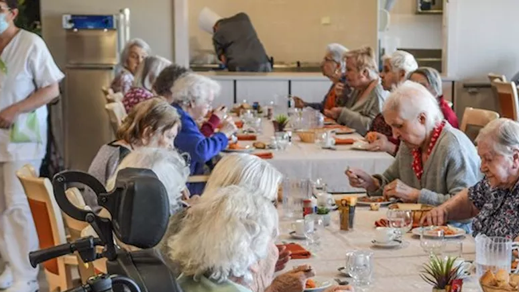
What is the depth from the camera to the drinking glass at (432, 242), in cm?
357.0
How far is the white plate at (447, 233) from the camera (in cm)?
370.9
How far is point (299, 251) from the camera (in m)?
3.43
